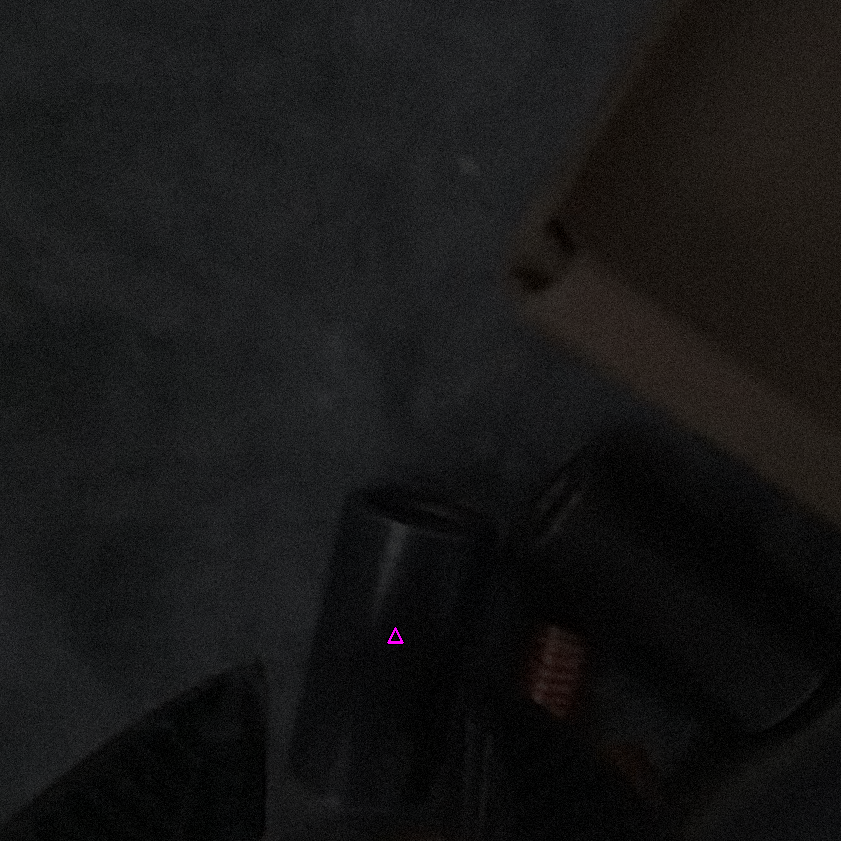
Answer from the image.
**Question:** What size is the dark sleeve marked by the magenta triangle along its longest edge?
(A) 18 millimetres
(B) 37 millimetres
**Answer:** (B)

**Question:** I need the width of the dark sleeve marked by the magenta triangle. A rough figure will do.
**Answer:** 17 millimetres.

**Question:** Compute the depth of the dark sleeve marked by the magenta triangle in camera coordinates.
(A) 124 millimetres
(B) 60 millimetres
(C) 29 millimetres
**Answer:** (A)

